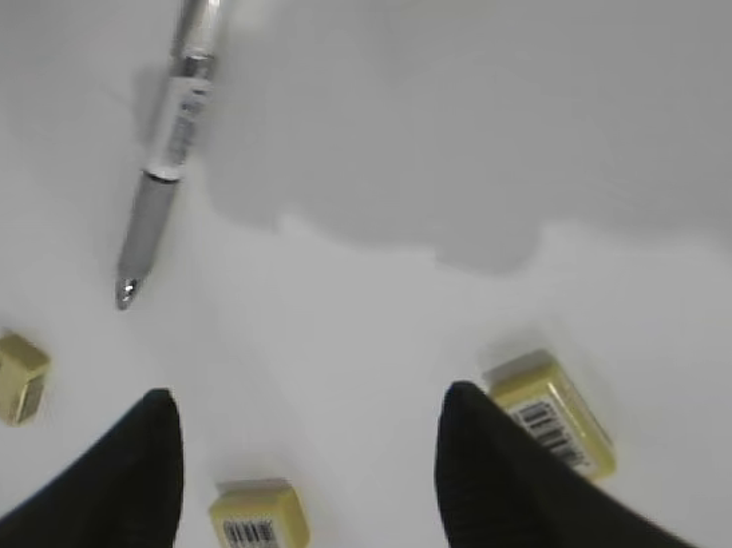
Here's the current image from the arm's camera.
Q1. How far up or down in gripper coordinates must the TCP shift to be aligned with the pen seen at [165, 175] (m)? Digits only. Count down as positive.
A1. -0.020

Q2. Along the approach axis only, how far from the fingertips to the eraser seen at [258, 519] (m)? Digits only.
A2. 0.078

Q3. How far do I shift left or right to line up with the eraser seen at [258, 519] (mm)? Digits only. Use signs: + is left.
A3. 17

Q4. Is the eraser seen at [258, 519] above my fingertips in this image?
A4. no

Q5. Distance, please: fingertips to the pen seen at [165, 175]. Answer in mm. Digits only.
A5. 123

